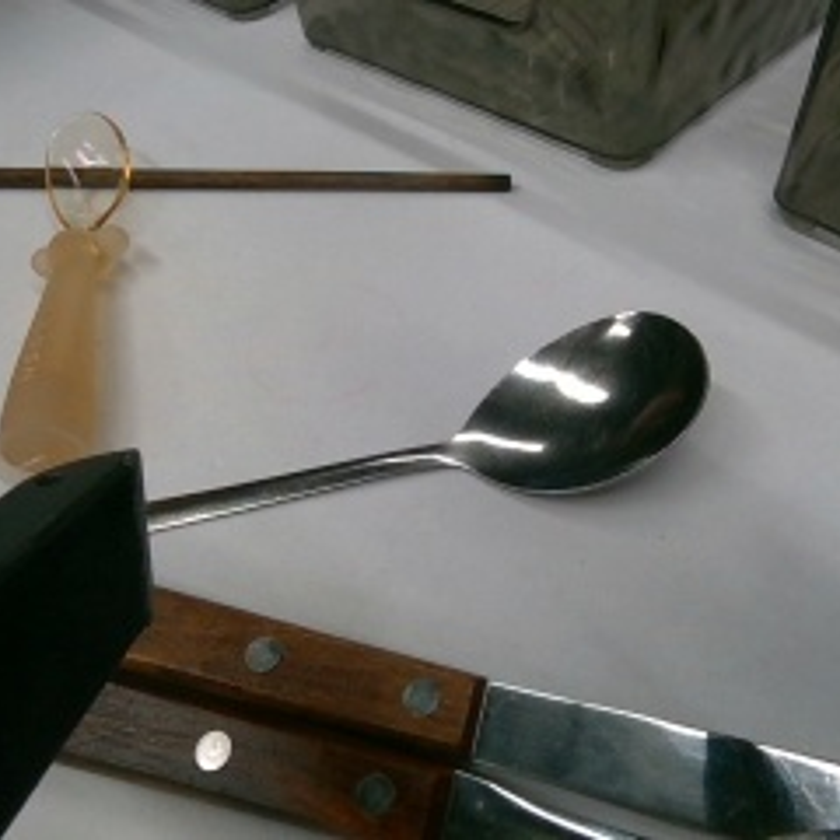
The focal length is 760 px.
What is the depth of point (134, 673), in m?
0.126
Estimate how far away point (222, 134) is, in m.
0.249
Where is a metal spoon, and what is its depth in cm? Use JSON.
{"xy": [589, 407], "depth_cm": 14.3}
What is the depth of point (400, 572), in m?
0.143
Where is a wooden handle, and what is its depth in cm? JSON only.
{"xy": [215, 652], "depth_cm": 12.5}
